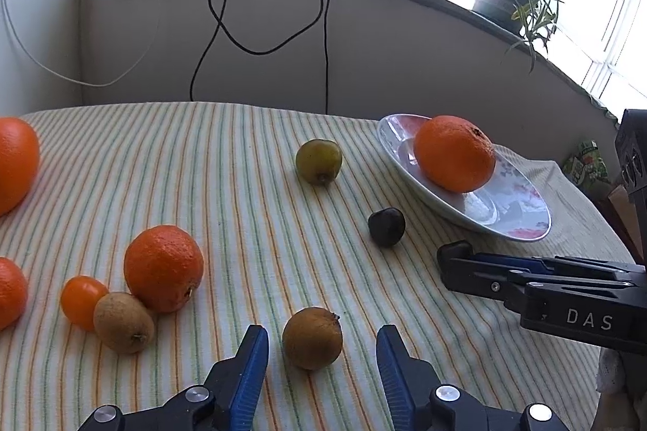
> In this photo, which edge of the small brown fruit at (125, 329) faces toward the orange at (454, 153): right or left?
right
> If the orange at (454, 153) were packed so it is in the same image column as the small brown fruit at (125, 329), would that mean pushing it right?
no
> If each were laid down on its own shelf, which would need the longer shelf, the orange at (454, 153) or the small brown fruit at (125, 329)?
the orange
